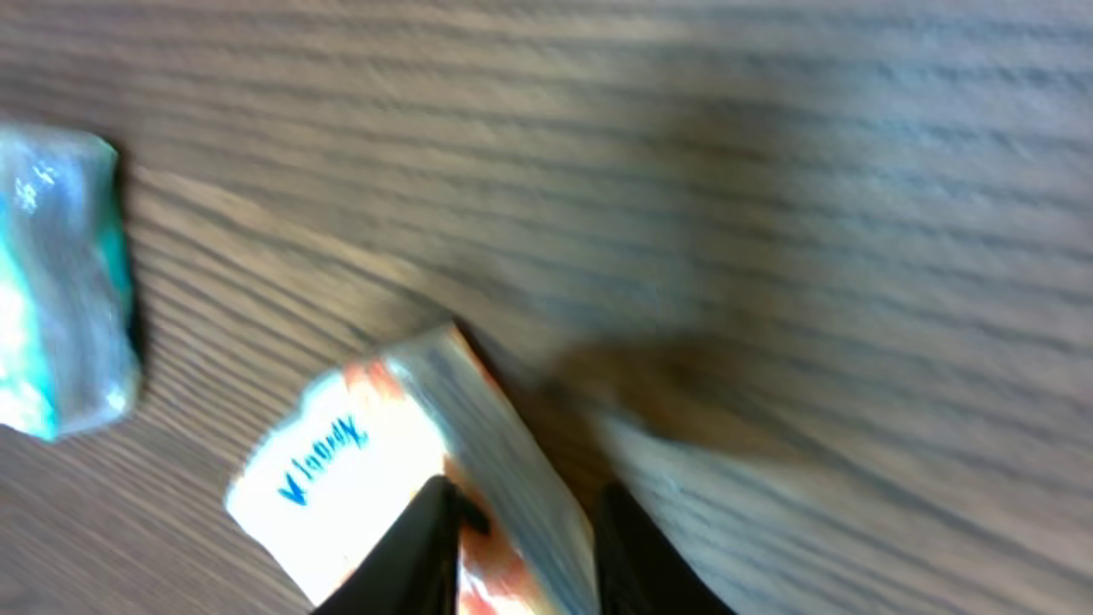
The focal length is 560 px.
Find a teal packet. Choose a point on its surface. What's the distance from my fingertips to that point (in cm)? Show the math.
Where the fingertips would meet: at (540, 509), depth ≈ 9.5 cm
Teal packet: at (70, 366), depth ≈ 13.4 cm
Ahead = object depth − fingertip depth = 13.4 − 9.5 = 3.9 cm
Right of the fingertips ≈ -11.5 cm
Down from the fingertips ≈ -2.0 cm
Straight-line distance = √(ahead² + right² + down²) = √(3.9² + (-11.5)² + (-2.0)²) = 12.3 cm
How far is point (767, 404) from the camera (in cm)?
10.4
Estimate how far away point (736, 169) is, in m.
0.098
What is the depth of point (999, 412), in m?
0.092
